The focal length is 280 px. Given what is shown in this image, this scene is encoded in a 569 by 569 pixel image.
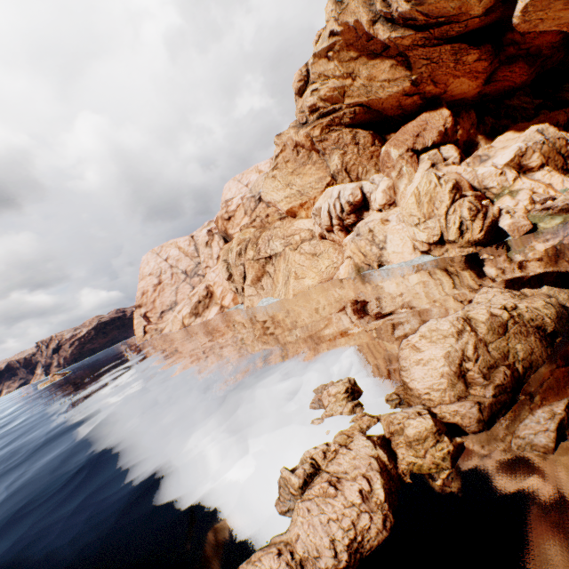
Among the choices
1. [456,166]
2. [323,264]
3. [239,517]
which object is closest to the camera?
[239,517]

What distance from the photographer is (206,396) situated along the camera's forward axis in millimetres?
19984

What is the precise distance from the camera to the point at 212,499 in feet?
33.1

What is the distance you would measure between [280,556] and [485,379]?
748cm

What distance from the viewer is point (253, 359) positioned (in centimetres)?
2339

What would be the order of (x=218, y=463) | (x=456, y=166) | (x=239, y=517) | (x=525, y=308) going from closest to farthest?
(x=239, y=517), (x=525, y=308), (x=218, y=463), (x=456, y=166)

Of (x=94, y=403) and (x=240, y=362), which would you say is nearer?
(x=240, y=362)

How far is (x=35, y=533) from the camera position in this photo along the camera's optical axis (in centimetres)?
1272

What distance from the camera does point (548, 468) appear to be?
6.49 metres

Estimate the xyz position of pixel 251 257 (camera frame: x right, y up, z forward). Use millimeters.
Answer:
(-6647, 5406, 56719)

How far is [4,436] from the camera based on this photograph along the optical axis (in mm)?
36531

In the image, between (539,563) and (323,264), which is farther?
(323,264)

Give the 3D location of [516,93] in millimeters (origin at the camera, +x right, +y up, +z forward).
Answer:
(33631, 27692, 41312)

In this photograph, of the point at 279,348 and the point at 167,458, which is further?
the point at 279,348

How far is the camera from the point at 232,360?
25812 mm

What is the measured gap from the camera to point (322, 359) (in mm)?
17484

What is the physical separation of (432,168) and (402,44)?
1315 centimetres

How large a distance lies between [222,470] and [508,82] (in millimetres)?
48795

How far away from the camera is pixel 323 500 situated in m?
7.36

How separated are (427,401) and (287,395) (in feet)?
25.3

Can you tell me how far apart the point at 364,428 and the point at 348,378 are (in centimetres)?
244

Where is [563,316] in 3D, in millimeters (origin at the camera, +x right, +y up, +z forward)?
(10608, -1235, 10828)

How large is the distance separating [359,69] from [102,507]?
161 ft
